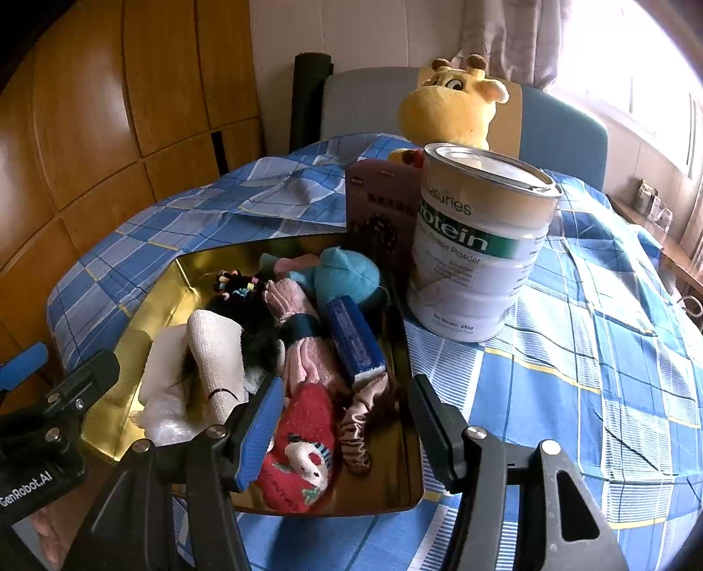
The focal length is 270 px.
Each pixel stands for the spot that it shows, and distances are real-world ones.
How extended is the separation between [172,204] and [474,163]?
2.655 feet

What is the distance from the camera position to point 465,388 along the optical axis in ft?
0.701

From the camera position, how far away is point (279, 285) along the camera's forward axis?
243 millimetres

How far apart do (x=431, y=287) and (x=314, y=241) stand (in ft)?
0.526

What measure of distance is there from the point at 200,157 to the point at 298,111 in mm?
477

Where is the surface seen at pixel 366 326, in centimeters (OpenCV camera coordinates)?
(1.6, 1.5, 19.9)

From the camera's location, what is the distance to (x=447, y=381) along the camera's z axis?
22.0 cm

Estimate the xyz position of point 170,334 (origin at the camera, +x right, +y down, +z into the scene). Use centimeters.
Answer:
(-19.2, 3.1, 25.0)

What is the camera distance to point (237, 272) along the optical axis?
0.943 ft

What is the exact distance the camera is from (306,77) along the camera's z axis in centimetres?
84.1

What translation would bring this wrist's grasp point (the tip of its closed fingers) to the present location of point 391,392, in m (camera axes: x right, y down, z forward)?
(0.030, 0.022, 0.047)

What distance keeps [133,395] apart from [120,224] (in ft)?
2.782

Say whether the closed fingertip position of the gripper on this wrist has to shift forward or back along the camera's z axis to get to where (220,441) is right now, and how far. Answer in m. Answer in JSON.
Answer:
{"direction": "back", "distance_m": 0.060}

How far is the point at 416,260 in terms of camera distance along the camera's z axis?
0.808 ft

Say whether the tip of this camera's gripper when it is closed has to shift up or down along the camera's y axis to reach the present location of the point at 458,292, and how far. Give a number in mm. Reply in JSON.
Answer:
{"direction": "up", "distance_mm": 49}

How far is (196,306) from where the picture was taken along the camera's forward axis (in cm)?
31.6

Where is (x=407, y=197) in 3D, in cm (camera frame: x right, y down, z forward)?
(6.6, -11.6, 26.7)

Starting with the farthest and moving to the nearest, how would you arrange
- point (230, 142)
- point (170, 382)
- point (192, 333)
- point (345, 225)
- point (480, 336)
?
point (230, 142), point (345, 225), point (480, 336), point (170, 382), point (192, 333)

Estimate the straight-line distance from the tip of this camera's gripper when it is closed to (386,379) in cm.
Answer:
5.3

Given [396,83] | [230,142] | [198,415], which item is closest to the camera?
[198,415]

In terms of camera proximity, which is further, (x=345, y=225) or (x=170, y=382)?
(x=345, y=225)

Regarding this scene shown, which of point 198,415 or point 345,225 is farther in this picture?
point 345,225

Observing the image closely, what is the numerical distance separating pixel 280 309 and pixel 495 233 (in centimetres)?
18.2

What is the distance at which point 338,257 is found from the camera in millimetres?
221

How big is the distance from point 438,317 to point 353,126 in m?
0.911

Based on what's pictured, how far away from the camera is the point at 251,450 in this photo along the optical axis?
74 millimetres

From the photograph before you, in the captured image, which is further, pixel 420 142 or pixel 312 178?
pixel 312 178
